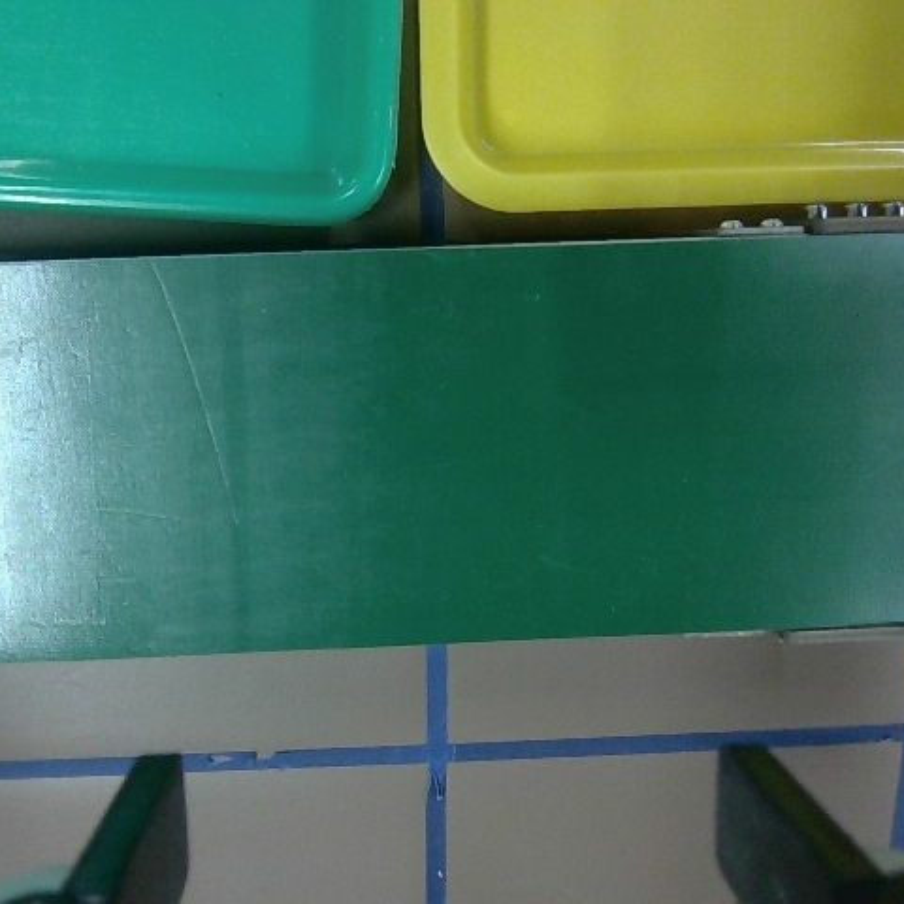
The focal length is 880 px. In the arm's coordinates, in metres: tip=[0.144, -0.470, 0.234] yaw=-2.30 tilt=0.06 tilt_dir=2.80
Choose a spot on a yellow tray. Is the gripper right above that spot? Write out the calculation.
Yellow tray: at (699, 115)
Where the gripper would land: (402, 530)
Offset right in the picture ~ 0.128 m
Offset up in the picture ~ 0.157 m
Picture right, in the arm's axes = (cos(yaw), sin(yaw)) = (cos(-2.30), sin(-2.30)) = (-0.666, -0.746)
Picture up, in the arm's axes = (-sin(yaw), cos(yaw)) = (0.746, -0.666)
Move = offset right * picture right + offset up * picture up = 0.128 * (-0.666, -0.746) + 0.157 * (0.746, -0.666) = (0.032, -0.200) m
New position = tip + move = (0.144, -0.470) + (0.032, -0.200) = (0.176, -0.670) m
Distance to move = sqrt(0.032**2 + (-0.200)**2) = 0.203 m
Lined up (within 0.02 m)? 0.203 >= 0.02, so no
